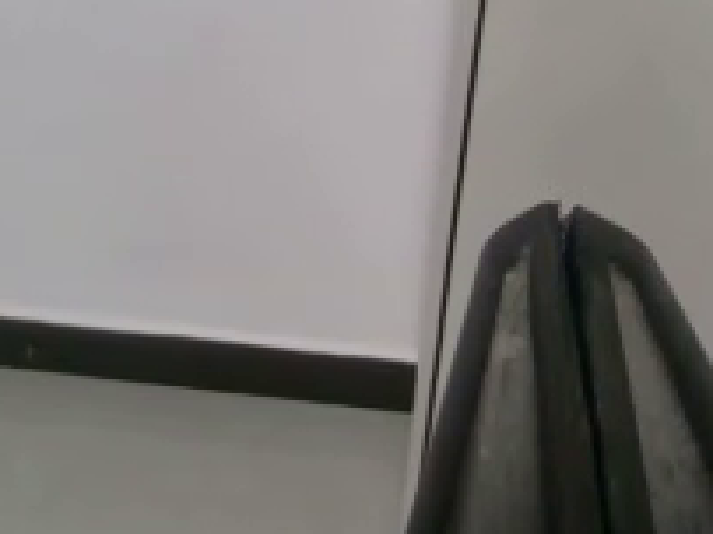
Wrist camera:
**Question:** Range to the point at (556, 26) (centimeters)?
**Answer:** 50.0 cm.

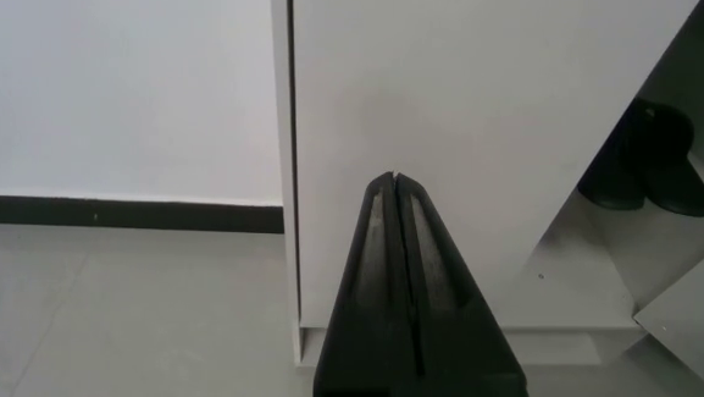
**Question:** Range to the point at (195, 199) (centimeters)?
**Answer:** 68.8 cm.

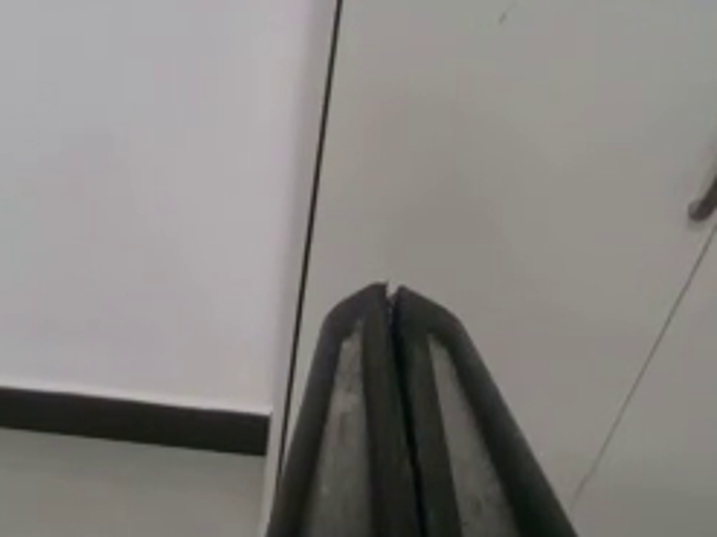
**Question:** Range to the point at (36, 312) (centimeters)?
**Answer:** 98.0 cm.

